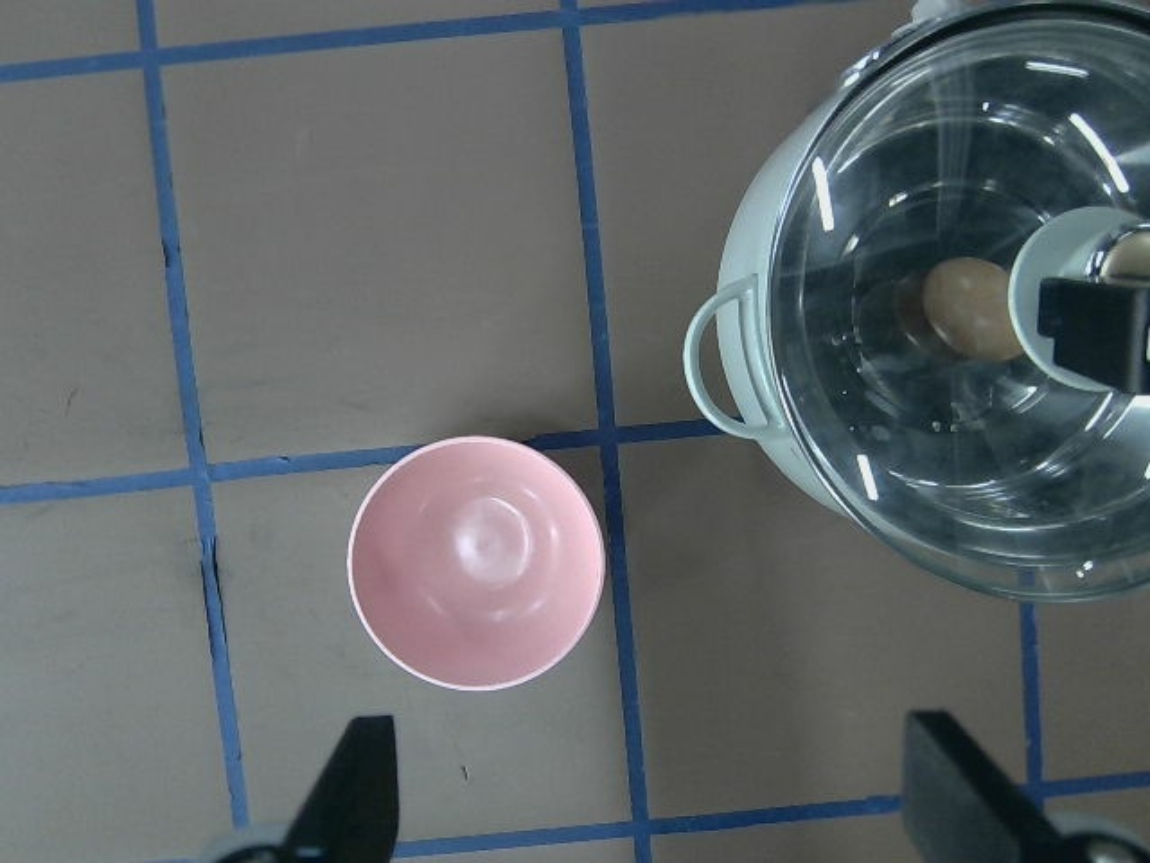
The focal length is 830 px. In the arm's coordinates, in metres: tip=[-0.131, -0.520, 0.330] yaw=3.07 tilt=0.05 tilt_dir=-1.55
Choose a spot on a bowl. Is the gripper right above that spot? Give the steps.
Bowl: at (477, 561)
Going straight down, the gripper lands at: (604, 502)
Gap right in the image ~ -0.074 m
Gap up in the image ~ -0.032 m
Image right, in the arm's axes = (cos(yaw), sin(yaw)) = (cos(3.07), sin(3.07)) = (-0.997, 0.072)
Image up, in the arm's axes = (-sin(yaw), cos(yaw)) = (-0.072, -0.997)
Move = gap right * image right + gap up * image up = -0.074 * (-0.997, 0.072) + (-0.032) * (-0.072, -0.997) = (0.076, 0.027) m
Goal = tip + move = (-0.131, -0.520) + (0.076, 0.027) = (-0.055, -0.493) m
Length of the move = sqrt(0.076**2 + 0.027**2) = 0.081 m
Lined up (within 0.02 m)? 0.081 >= 0.02, so no
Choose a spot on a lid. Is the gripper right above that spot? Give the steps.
Lid: at (999, 121)
Going straight down, the gripper lands at: (604, 502)
Gap right in the image ~ 0.190 m
Gap up in the image ~ 0.192 m
Image right, in the arm's axes = (cos(yaw), sin(yaw)) = (cos(3.07), sin(3.07)) = (-0.997, 0.072)
Image up, in the arm's axes = (-sin(yaw), cos(yaw)) = (-0.072, -0.997)
Move = gap right * image right + gap up * image up = 0.190 * (-0.997, 0.072) + 0.192 * (-0.072, -0.997) = (-0.203, -0.178) m
Goal = tip + move = (-0.131, -0.520) + (-0.203, -0.178) = (-0.334, -0.698) m
Length of the move = sqrt((-0.203)**2 + (-0.178)**2) = 0.270 m
Lined up (within 0.02 m)? 0.270 >= 0.02, so no
